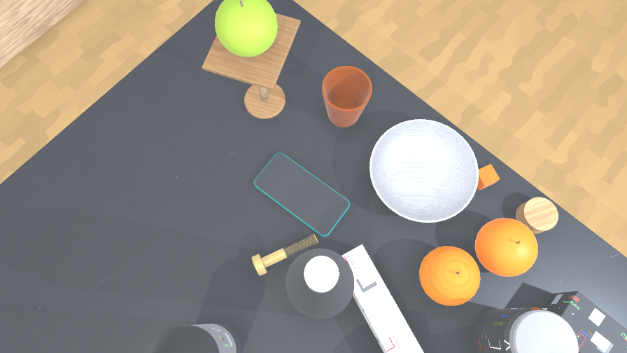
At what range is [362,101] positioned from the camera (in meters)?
0.72

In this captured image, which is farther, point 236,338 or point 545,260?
point 545,260

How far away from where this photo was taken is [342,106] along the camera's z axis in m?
0.76

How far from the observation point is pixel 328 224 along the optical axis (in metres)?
0.69

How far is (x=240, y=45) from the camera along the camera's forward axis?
1.794 feet

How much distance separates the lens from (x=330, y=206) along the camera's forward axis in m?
0.70

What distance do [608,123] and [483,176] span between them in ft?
3.86

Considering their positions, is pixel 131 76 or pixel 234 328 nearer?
pixel 234 328

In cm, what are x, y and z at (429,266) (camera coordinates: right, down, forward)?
(16.1, 12.5, 62.3)

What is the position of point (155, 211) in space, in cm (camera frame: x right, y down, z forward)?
(-24.9, 5.6, 71.0)

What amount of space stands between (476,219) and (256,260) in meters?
0.35

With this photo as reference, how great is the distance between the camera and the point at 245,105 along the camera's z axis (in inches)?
29.80

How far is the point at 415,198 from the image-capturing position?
0.71 meters

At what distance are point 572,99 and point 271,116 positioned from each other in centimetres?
131.4

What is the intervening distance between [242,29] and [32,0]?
4.677ft

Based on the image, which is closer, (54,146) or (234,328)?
(234,328)

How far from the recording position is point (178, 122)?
0.76 meters
